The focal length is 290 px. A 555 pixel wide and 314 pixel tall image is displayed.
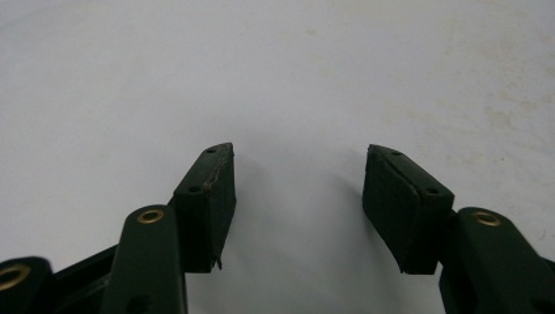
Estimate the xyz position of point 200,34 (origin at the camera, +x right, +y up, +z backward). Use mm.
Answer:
(-42, 67, -156)

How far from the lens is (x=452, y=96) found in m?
0.14

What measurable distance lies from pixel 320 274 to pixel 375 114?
7.5 centimetres

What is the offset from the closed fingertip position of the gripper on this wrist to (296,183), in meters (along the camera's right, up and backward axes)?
(-0.001, -0.004, -0.001)

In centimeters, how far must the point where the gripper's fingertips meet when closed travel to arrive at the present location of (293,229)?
2.2

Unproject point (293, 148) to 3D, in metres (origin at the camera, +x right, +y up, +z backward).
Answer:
(0.007, 0.003, -0.121)

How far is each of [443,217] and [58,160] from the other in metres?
0.14

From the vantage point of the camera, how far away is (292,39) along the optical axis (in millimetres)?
155

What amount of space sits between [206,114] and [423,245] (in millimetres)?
99

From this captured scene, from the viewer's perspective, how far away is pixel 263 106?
0.13 m

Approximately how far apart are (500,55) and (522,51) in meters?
0.01

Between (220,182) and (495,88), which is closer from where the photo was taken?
(220,182)

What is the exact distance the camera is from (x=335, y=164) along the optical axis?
11.8cm

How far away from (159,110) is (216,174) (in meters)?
0.07

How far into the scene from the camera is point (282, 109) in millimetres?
131

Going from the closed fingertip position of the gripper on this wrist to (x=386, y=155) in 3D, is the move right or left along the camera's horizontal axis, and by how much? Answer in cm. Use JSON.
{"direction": "right", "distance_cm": 2.4}

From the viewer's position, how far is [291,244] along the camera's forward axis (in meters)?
0.10

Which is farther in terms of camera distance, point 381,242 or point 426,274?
point 381,242

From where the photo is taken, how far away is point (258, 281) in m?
0.10

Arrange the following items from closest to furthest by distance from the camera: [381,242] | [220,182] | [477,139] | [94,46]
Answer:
[220,182] < [381,242] < [477,139] < [94,46]

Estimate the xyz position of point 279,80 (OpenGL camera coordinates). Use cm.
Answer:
(0.1, 3.8, -14.0)

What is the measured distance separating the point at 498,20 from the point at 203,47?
6.78 inches

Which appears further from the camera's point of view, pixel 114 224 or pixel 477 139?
pixel 477 139

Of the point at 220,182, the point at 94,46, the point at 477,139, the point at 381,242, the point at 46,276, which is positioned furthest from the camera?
the point at 94,46

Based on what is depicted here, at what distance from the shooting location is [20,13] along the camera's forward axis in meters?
0.16

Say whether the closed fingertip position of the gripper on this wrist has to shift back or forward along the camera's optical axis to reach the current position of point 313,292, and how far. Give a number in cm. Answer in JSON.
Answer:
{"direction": "back", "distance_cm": 1.9}

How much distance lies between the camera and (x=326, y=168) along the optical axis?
0.12 metres
